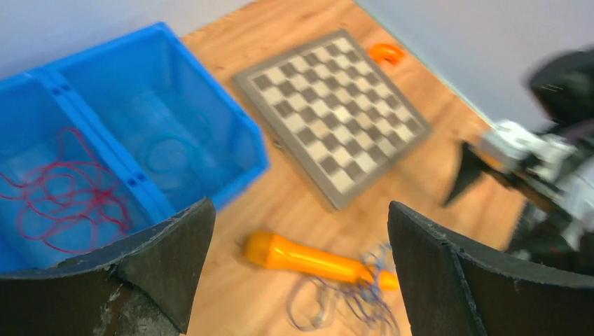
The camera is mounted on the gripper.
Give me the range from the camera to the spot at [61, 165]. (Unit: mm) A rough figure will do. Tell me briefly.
Roughly 398 millimetres from the viewpoint.

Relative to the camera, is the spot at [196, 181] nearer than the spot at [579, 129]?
no

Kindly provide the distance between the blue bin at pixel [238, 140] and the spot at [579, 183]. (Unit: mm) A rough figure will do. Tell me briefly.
Estimated: 807 millimetres.

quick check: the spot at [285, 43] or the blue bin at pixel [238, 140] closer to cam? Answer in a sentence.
It looks like the blue bin at pixel [238, 140] is nearer.

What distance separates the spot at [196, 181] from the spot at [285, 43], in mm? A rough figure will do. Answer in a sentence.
I'd say 340 millimetres.

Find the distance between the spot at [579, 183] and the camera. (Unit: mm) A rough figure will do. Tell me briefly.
Approximately 714 millimetres.

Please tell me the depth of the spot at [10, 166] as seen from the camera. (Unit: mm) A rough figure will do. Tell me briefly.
Depth: 379 millimetres.

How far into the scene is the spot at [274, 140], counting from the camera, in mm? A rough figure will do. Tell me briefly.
511 millimetres.

